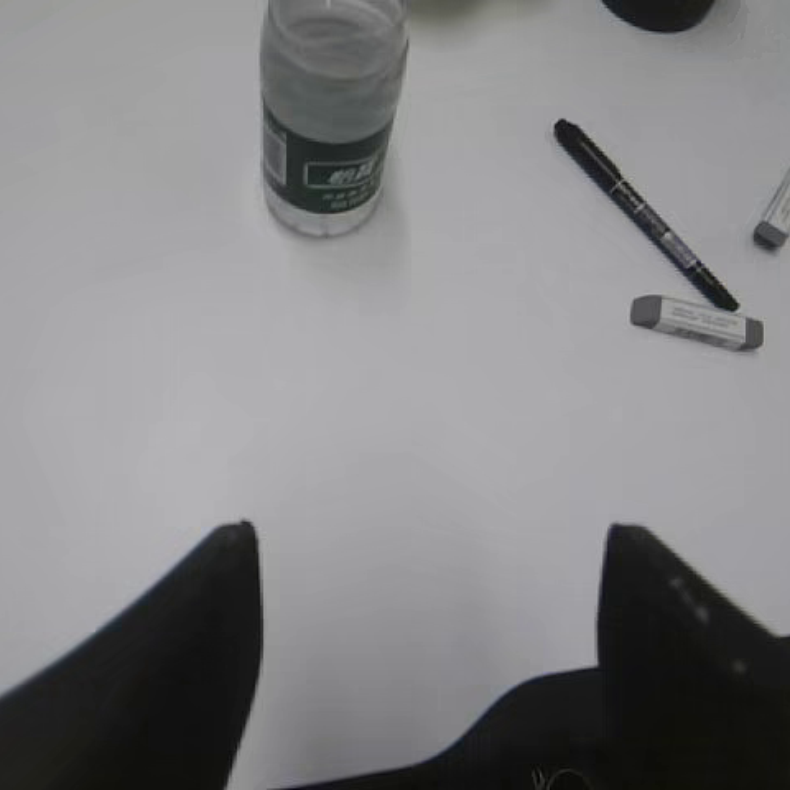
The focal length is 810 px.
Question: With y growing downward, would a filter keeping objects whose y is greater than the y of the black pen near (570,135) keep the eraser near (672,316)?
Answer: Yes.

Question: After a pan to centre the eraser near (672,316) that goes twice as far as needed, on which side of centre does the eraser near (672,316) end up, left or right?
Answer: Left.

Question: Shifting my gaze from the bottle near (333,53) to the black pen near (570,135) in this shot, do my eyes move right or left?
Answer: Right.

Question: In this frame rotated by 180 degrees, is the bottle near (333,53) to the right or left of the eraser near (672,316)?
Answer: Right.

Question: In the camera's view, which direction should the gripper travel to get farther from the black pen near (570,135), right or left?
Answer: Left.

Question: Tearing strips off a print of this image starting at its bottom, which of the eraser near (672,316) or the black pen near (570,135) is torn away first?
Answer: The eraser.

